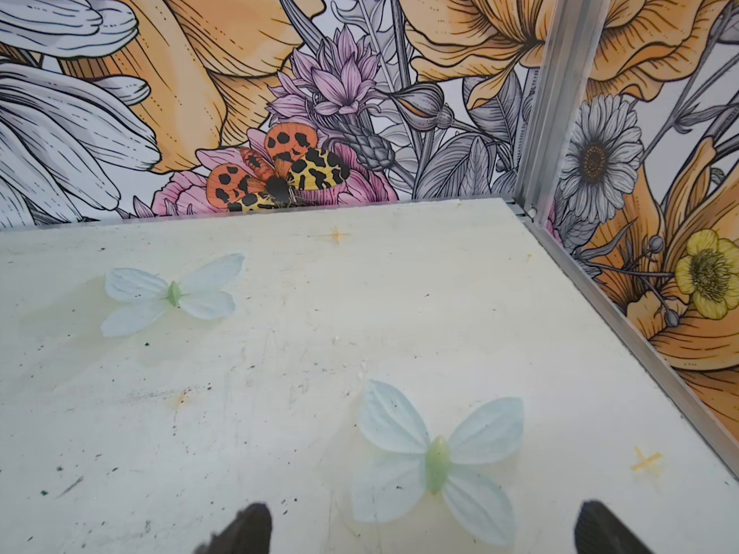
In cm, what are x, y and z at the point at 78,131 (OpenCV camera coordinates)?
(-26.2, -12.4, 40.4)

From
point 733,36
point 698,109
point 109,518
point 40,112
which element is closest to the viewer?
point 109,518

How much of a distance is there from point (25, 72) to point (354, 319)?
339mm

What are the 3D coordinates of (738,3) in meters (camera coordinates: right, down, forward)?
(0.249, -0.173, 0.230)

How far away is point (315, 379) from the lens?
253 mm

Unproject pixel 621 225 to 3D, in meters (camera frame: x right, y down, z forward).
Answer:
(0.250, -0.048, 0.343)

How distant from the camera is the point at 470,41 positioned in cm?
39.4

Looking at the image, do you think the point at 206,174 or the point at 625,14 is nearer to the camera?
the point at 625,14

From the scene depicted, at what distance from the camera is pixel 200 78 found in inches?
15.34

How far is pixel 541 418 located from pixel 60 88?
467mm

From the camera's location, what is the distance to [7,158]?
0.410 meters

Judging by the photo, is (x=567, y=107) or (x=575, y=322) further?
(x=567, y=107)

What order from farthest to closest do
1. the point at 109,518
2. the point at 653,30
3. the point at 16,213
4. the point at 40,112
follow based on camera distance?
the point at 16,213, the point at 40,112, the point at 653,30, the point at 109,518

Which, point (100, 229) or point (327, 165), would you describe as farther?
point (327, 165)

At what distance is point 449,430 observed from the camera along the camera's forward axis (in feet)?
0.720

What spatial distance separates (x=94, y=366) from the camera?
0.892ft

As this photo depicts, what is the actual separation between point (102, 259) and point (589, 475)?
1.311 ft

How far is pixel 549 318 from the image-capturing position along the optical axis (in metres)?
0.285

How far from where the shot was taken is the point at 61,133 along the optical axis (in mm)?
403

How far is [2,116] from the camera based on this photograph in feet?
1.280

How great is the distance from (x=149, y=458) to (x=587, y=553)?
22.3 centimetres

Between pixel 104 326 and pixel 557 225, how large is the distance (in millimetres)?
450

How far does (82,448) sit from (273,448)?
0.102 meters
